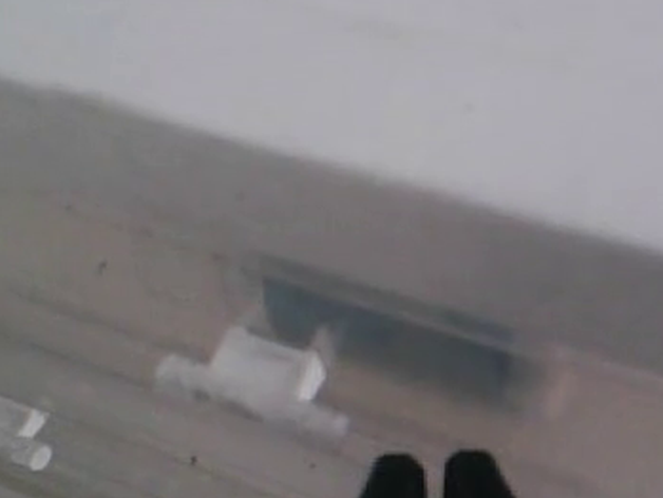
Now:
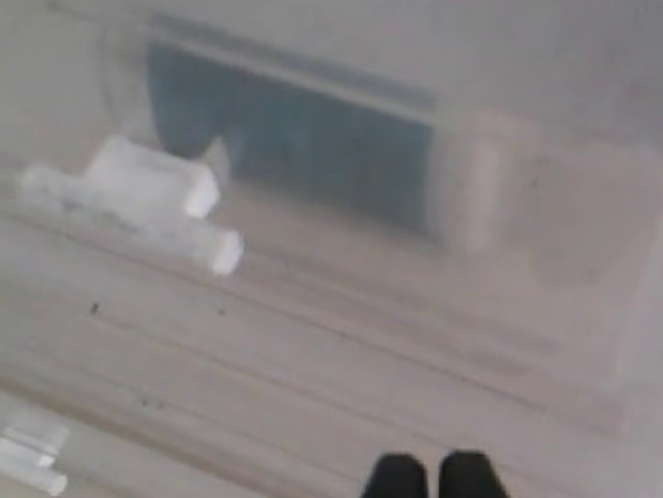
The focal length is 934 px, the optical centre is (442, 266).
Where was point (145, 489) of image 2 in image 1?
out of view
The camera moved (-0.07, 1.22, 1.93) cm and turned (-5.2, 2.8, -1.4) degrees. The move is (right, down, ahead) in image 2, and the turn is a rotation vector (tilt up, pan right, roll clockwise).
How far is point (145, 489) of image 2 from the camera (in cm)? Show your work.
Match in image 1: out of view, so can't triangulate
Estimated depth ~ 28.1 cm
